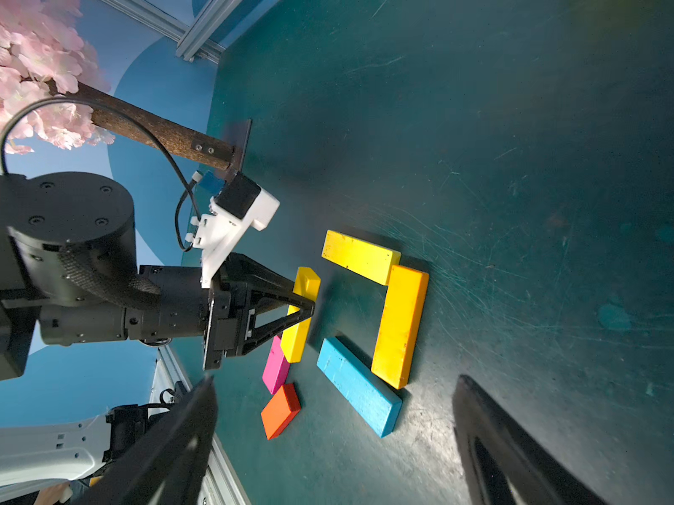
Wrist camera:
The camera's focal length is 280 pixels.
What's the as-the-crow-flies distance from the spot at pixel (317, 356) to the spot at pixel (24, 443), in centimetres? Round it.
42 cm
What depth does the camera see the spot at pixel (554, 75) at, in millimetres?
186 mm
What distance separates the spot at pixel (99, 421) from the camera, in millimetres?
445 mm
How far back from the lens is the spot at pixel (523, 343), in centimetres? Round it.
18 cm
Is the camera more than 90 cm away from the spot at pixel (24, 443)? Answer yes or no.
No
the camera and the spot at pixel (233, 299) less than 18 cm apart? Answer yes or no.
No
